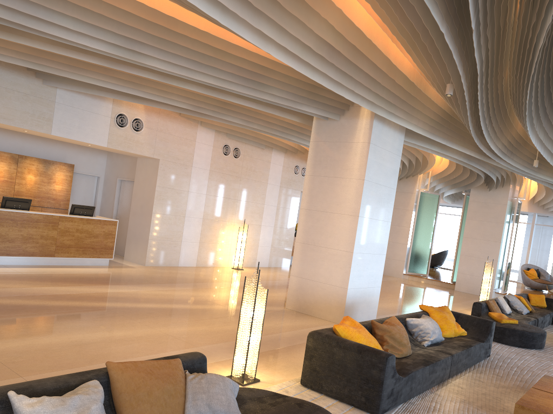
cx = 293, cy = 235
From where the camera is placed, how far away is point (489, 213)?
16.0 meters

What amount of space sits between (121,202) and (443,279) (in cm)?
1172

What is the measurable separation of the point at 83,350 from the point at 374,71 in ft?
16.5

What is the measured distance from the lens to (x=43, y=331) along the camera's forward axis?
214 inches

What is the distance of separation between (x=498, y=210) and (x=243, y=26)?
43.2 ft

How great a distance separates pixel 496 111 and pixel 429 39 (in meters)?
2.94

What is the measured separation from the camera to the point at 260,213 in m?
14.6

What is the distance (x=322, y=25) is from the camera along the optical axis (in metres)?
5.35

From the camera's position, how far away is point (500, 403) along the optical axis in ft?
17.2

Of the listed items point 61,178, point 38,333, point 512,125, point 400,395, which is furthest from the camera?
point 61,178

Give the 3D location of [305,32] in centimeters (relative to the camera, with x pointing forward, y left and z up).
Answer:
(540, -14, 228)

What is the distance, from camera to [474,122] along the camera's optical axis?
7.86 m

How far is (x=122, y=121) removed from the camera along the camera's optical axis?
10584 mm

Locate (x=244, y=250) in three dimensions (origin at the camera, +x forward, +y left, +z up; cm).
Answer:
(1355, 138, -46)

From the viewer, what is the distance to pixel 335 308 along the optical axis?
326 inches

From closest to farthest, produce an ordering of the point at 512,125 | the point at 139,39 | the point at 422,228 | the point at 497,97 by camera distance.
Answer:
1. the point at 139,39
2. the point at 497,97
3. the point at 512,125
4. the point at 422,228

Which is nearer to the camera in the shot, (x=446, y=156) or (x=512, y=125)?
(x=512, y=125)

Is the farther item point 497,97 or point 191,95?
point 191,95

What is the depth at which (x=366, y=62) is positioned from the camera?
6.33 m

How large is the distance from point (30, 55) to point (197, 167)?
5099mm

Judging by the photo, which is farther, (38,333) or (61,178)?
(61,178)

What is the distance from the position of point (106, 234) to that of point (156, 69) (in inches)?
195

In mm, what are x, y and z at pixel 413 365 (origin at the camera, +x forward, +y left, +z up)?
(5098, -1281, -1393)
